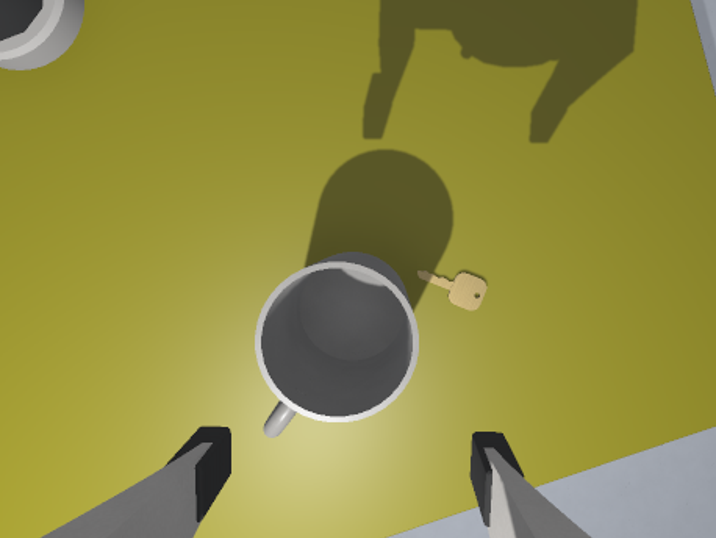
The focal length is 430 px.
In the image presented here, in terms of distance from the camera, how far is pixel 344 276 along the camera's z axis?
0.982 ft

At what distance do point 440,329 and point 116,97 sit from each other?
0.269 metres

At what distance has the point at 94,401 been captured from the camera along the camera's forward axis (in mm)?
324

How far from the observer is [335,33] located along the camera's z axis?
11.41 inches

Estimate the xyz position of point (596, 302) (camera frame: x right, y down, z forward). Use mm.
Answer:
(171, 24, 292)

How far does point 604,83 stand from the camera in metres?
0.279

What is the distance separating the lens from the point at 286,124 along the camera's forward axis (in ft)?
0.975

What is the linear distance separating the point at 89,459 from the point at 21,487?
0.053m

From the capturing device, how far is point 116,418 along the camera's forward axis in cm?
32.4

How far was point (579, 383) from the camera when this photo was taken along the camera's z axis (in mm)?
298

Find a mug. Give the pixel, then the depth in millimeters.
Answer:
(336, 341), 304 millimeters

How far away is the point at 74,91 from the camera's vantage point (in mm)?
306

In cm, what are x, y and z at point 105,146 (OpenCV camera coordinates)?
(-16.7, -8.2, 30.7)

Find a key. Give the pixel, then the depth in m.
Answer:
[460, 288], 0.295 m
